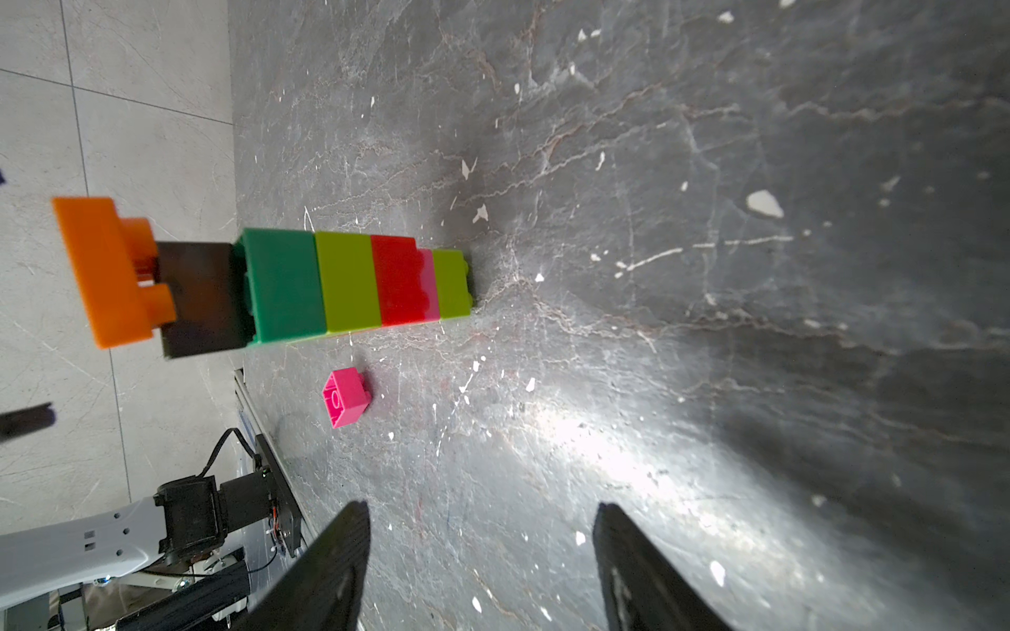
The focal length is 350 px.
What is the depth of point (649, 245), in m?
0.12
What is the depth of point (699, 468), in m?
0.11
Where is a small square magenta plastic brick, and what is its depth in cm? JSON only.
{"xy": [345, 395], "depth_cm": 26.5}
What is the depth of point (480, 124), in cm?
16.9
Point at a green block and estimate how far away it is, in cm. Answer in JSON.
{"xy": [342, 251], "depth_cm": 12.4}
